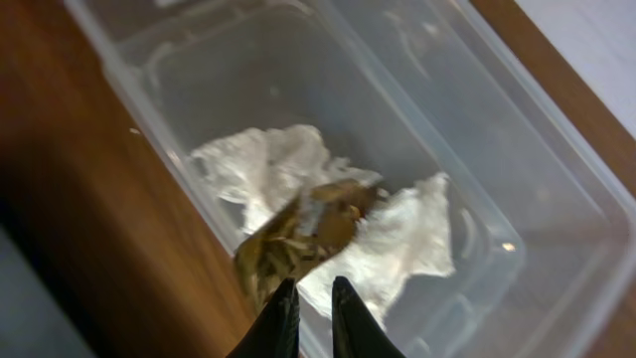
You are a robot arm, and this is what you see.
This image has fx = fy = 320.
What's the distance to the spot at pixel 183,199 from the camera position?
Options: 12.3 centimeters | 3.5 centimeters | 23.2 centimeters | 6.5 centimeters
23.2 centimeters

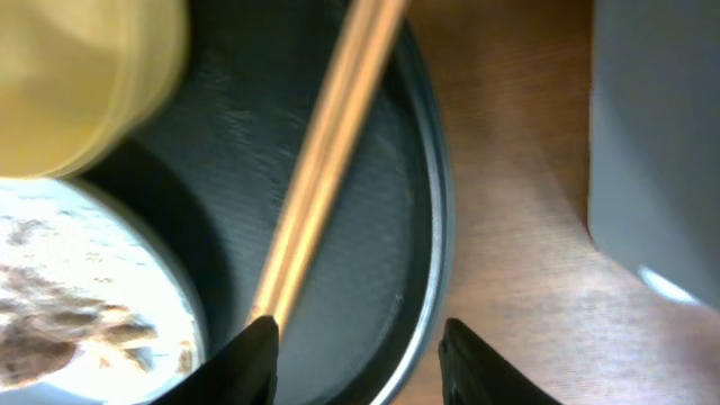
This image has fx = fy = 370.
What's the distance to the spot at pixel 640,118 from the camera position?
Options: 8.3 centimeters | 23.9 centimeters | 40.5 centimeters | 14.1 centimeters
14.1 centimeters

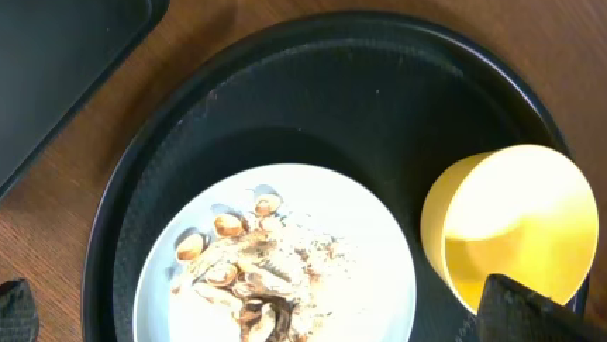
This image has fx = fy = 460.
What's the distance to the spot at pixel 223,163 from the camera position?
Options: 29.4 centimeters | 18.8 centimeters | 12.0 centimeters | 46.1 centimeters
29.4 centimeters

